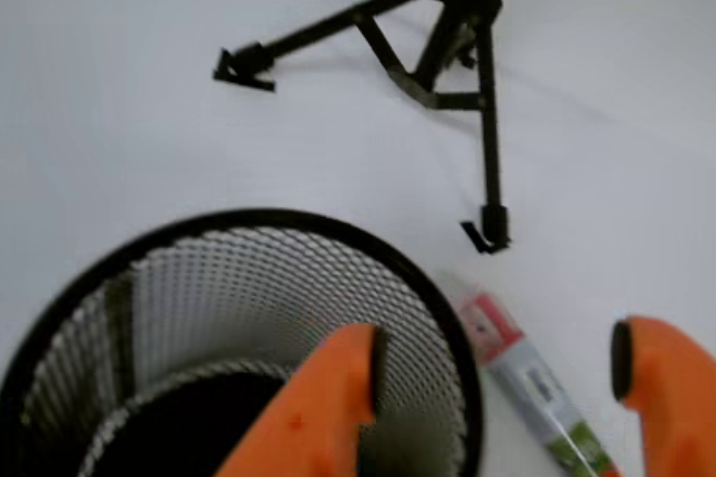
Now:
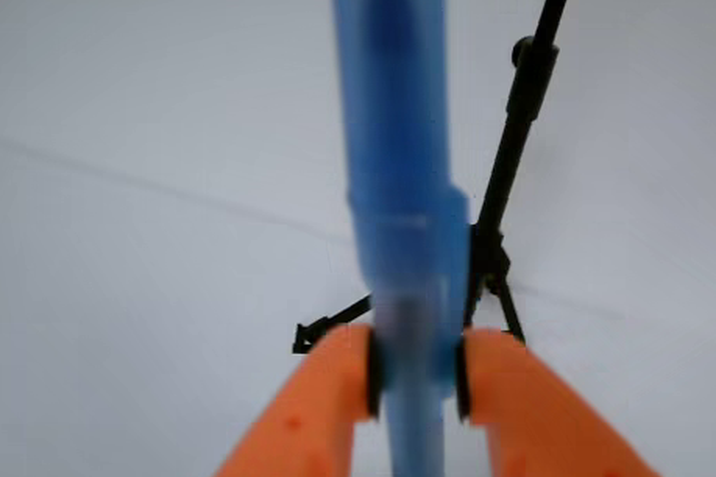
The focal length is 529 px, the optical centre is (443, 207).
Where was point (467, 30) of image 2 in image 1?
out of view
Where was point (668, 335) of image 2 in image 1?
[642, 141]
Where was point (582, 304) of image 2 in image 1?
[561, 92]
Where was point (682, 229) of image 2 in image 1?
[700, 20]
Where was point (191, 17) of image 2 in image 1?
out of view
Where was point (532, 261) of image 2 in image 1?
[518, 29]
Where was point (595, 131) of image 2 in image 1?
out of view
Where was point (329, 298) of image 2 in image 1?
[267, 26]
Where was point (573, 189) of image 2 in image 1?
out of view
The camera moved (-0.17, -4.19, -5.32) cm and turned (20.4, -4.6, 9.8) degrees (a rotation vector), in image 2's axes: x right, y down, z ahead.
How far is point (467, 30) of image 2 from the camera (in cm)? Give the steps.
In image 1: out of view, so can't triangulate
Depth by eye ~ 37.9 cm
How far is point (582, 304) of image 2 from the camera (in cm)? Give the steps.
In image 1: (561, 92)
Lens distortion: small
Corrected for the turn = (561, 92) rotated by (-20.4, 4.6, -9.8) degrees = (599, 259)
Shift in y = 259 - 304 = -45 px
Pixels from centre = 259 - 207 = 52 px
Depth = (focal length * move down - pixels from centre * move ahead) / shift = (529 * (-4.19) - 52 * (-5.32)) / (-45) = (-2216.51 - (-276.64)) / (-45) = -1939.87 / (-45) = 43.1 cm
